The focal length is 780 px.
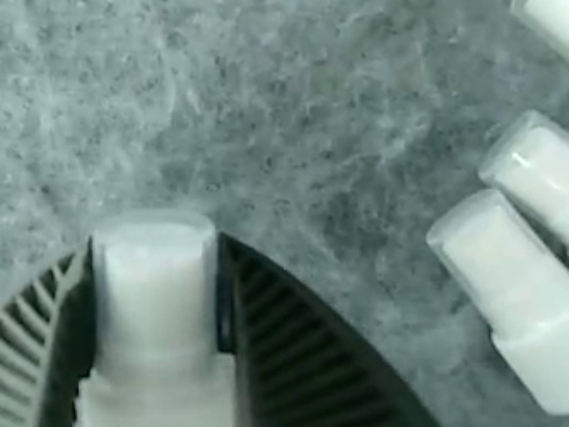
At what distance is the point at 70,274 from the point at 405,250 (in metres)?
0.073

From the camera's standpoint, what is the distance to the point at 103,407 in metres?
0.123

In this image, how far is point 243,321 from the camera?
4.45 inches

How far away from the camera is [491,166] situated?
0.154 m

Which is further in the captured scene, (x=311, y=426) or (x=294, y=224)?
(x=294, y=224)

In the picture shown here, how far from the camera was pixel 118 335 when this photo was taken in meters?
0.120

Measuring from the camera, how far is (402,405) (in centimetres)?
9.7

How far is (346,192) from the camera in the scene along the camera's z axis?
0.531 feet

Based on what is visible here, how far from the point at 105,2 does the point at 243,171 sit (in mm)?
45

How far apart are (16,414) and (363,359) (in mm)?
45

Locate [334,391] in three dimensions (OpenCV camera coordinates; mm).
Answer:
(6, 22, 99)

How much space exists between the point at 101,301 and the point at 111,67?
0.189ft

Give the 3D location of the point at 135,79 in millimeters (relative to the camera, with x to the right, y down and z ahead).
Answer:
(-31, -28, 157)

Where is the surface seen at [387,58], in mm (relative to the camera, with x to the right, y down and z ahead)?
(21, -32, 161)

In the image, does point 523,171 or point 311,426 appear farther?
point 523,171

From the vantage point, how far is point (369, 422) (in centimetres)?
9.4

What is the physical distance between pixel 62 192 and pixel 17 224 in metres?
0.011

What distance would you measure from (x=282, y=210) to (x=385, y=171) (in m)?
0.022

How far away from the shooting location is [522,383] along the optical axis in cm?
16.6

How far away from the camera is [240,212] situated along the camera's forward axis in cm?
16.0

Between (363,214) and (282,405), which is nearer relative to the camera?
(282,405)
